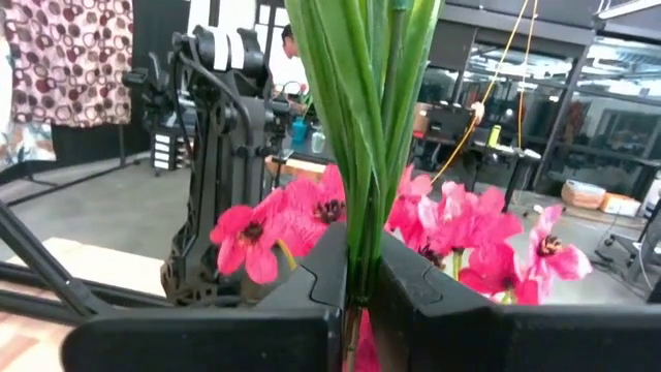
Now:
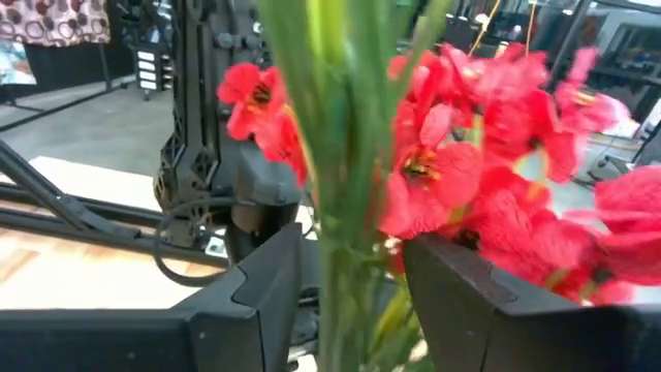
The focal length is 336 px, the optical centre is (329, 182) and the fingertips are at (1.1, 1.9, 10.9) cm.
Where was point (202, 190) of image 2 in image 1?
[210, 282]
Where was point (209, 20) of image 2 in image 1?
[229, 134]
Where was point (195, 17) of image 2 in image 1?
[217, 130]
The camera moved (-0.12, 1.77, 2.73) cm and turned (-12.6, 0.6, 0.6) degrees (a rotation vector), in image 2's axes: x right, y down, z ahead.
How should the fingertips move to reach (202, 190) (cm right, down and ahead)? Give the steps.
In image 1: (210, 282)
Lens distortion: small
With the camera's turn undone = (210, 282) rotated by (12.6, -0.6, -0.6) degrees = (211, 207)
Disparity in y = 207 - 190 = 17 px
Pixels from centre = 207 - 182 = 25 px
Depth = (focal length · move down - pixels from centre · move ahead) / disparity = (336 · 1.77 - 25 · 2.73) / 17 = (594.72 - 68.25) / 17 = 526.47 / 17 = 31.0 cm
Right of the camera = (x - centre x) · depth / focal length = (202 - 329) · 31.0 / 336 = -11.7 cm
Down from the camera = (y - centre y) · depth / focal length = (190 - 182) · 31.0 / 336 = 0.7 cm
From the fingertips = (right, down, depth) - fingertips = (-11.7, 0.7, 31.0) - (1.1, 1.9, 10.9) = (-12.8, -1.2, 20.1) cm
Is that point where the fingertips would close? no
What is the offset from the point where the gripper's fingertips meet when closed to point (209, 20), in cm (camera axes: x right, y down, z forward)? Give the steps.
In image 1: (229, 134)
Lens distortion: small
With the camera's turn undone = (229, 134) rotated by (12.6, -0.6, -0.6) degrees = (218, 56)
Disparity in y = 56 - 20 = 36 px
Pixels from centre = 56 - 182 = -126 px
Depth = (focal length · move down - pixels from centre · move ahead) / disparity = (336 · 1.77 - (-126) · 2.73) / 36 = (594.72 - (-343.98)) / 36 = 938.7 / 36 = 26.1 cm
Right of the camera = (x - centre x) · depth / focal length = (209 - 329) · 26.1 / 336 = -9.3 cm
Down from the camera = (y - centre y) · depth / focal length = (20 - 182) · 26.1 / 336 = -12.6 cm
From the fingertips = (right, down, depth) - fingertips = (-9.3, -12.6, 26.1) - (1.1, 1.9, 10.9) = (-10.4, -14.5, 15.2) cm
Is that point where the fingertips would close? no
